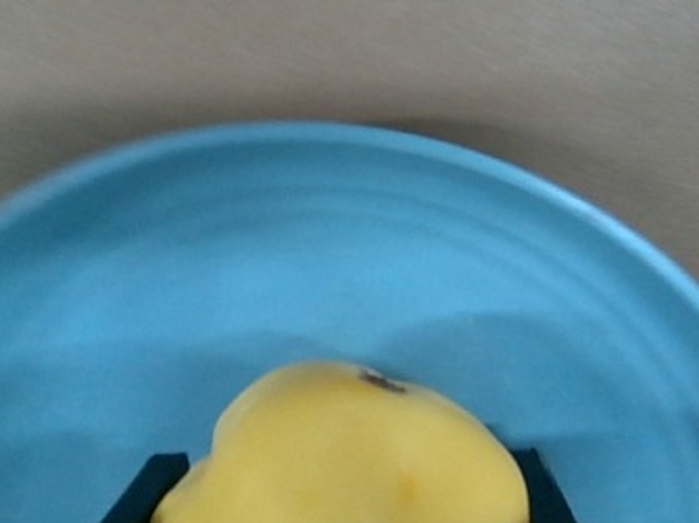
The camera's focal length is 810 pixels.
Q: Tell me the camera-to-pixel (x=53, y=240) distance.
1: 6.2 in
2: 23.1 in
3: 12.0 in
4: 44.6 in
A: 1
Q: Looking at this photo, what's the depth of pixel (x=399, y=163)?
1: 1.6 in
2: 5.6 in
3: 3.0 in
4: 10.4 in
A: 2
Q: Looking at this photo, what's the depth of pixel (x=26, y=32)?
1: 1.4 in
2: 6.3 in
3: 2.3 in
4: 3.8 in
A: 2
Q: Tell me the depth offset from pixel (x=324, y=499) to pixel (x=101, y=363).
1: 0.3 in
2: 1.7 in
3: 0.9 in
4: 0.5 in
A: 2
